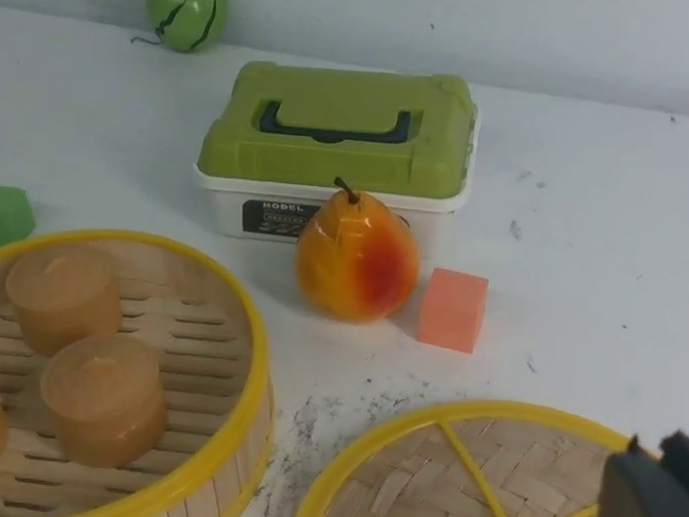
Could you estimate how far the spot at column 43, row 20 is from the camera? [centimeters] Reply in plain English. From the viewpoint of this photo, the spot at column 43, row 20 is 100.6 centimeters away.
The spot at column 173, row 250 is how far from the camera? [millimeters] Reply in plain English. The spot at column 173, row 250 appears at a camera distance of 571 millimeters.
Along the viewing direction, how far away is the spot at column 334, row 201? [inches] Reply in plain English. From where the picture was taken, the spot at column 334, row 201 is about 22.3 inches away.
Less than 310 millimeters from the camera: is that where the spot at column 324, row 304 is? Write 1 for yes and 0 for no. 0
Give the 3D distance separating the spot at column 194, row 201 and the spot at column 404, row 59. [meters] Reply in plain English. The direct distance between the spot at column 194, row 201 and the spot at column 404, row 59 works out to 0.284 meters.
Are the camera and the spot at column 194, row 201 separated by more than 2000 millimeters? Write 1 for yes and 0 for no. 0
